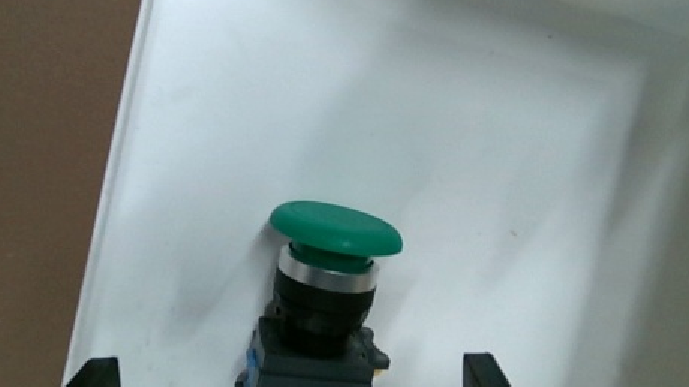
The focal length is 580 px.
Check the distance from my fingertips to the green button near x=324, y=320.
1.7 centimetres.
